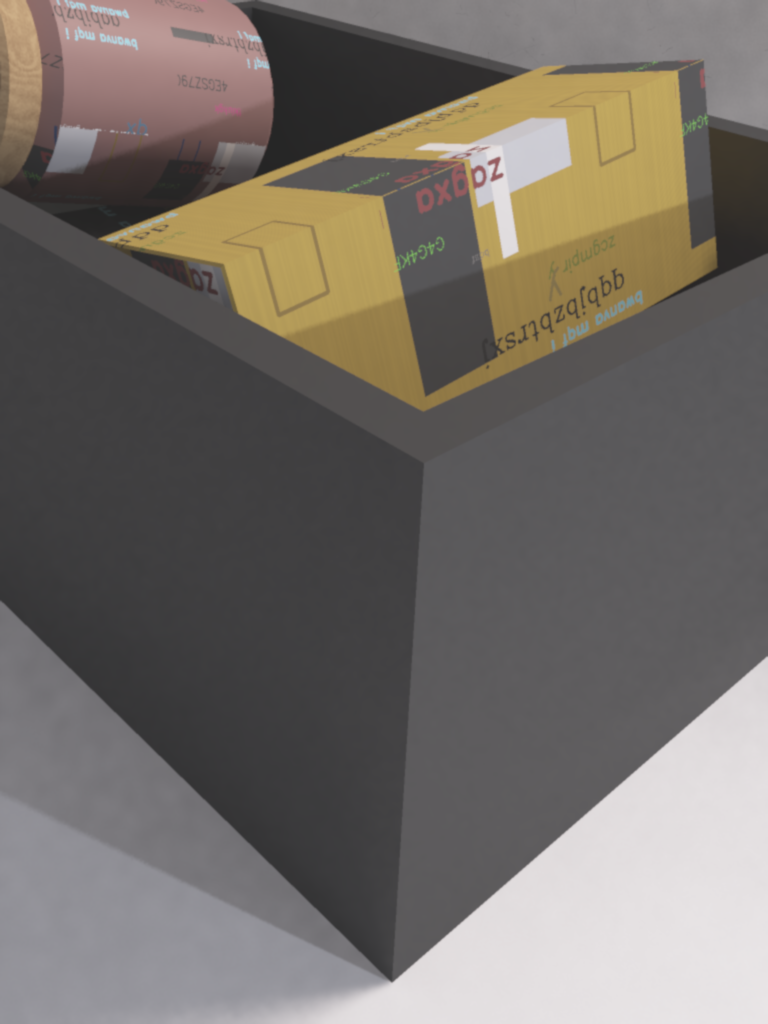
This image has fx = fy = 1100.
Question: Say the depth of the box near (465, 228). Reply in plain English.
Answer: Depth: 0.319 m.

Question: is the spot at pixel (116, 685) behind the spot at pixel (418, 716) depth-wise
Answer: yes

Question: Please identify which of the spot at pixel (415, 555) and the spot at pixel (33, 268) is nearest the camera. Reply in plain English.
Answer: The spot at pixel (415, 555), I think.

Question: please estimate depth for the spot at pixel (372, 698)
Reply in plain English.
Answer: Roughly 0.253 m from the viewpoint.

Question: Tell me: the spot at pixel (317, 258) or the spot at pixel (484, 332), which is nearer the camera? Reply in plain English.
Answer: I'd say the spot at pixel (317, 258).

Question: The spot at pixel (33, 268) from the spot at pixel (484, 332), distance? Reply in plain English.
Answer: 0.132 m or so.

